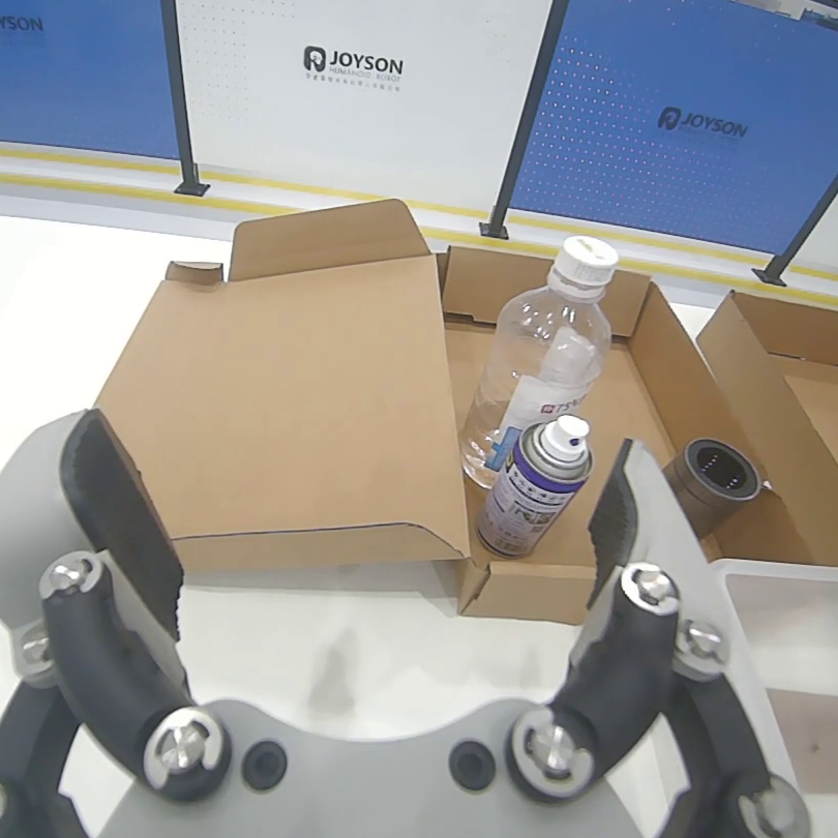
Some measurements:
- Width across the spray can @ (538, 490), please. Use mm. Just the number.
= 41
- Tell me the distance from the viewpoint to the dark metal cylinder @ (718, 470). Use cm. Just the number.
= 32.4
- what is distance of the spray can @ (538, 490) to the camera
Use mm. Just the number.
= 275
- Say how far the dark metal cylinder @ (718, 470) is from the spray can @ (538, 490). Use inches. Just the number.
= 5.8
